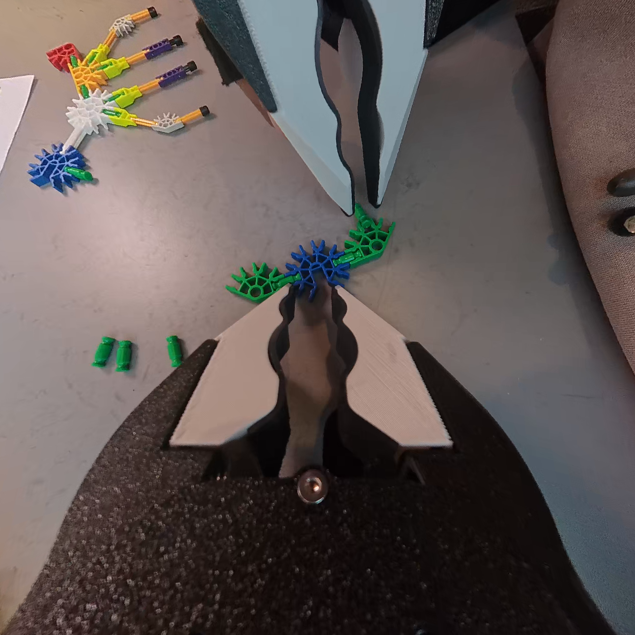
[INFO] closest to lens, the point at 361,106 or the blue snowflake connector near 316,269: The point at 361,106.
[INFO] the point at 9,497 camera depth: 5.5 inches.
[INFO] closer: the larger multicoloured assembly near 99,99 or the smooth grey tabletop near 172,240: The smooth grey tabletop.
[INFO] the point at 206,54 z distance from camera: 8.5 inches.
